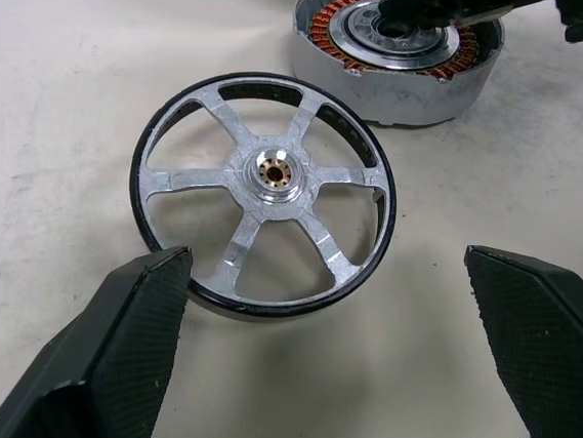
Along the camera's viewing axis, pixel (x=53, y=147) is 0.160 m out.
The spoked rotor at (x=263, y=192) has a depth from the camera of 0.118 m.
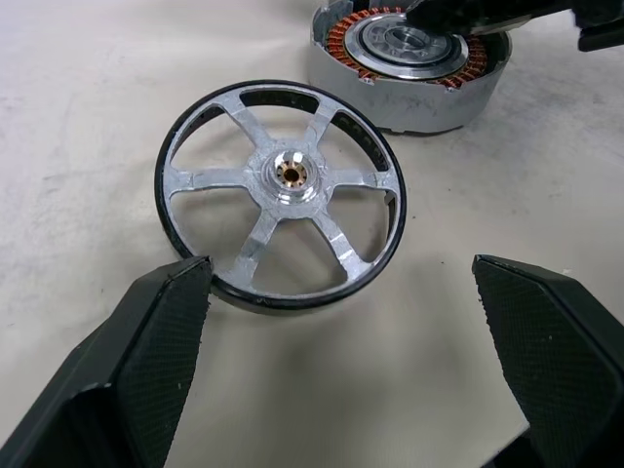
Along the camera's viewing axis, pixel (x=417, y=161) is 0.168 m out.
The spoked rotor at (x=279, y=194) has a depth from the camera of 0.120 m.
